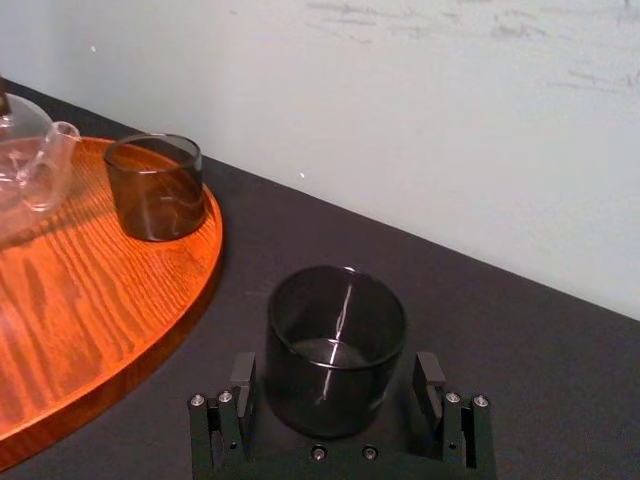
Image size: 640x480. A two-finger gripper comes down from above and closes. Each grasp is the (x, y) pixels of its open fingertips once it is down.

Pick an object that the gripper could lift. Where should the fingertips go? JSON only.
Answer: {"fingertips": [[247, 330], [414, 369]]}

